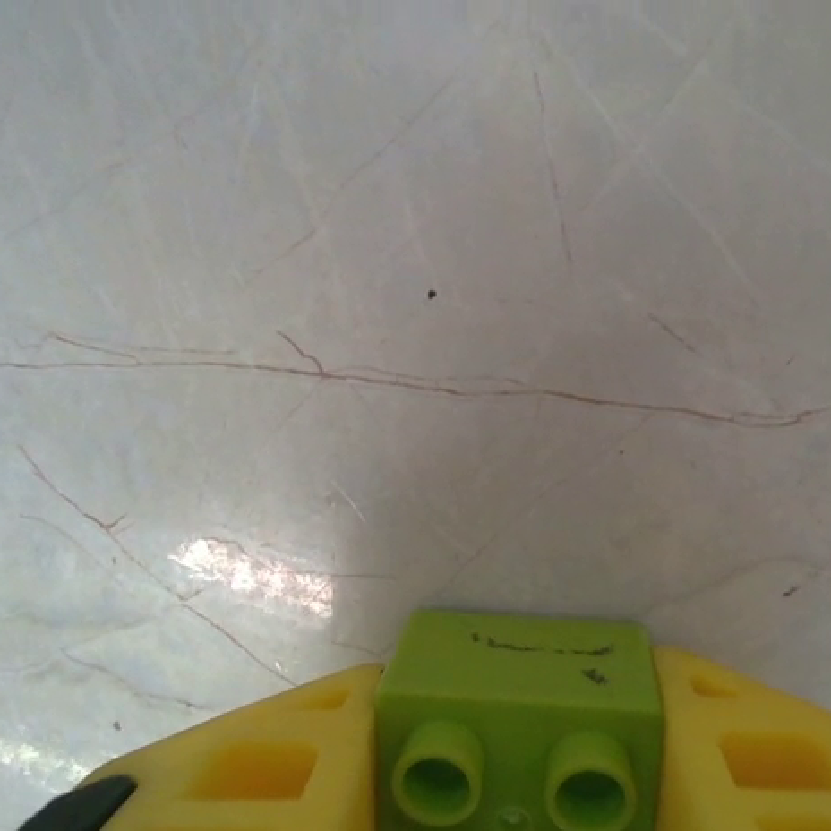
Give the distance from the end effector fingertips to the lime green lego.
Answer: 0.7 inches
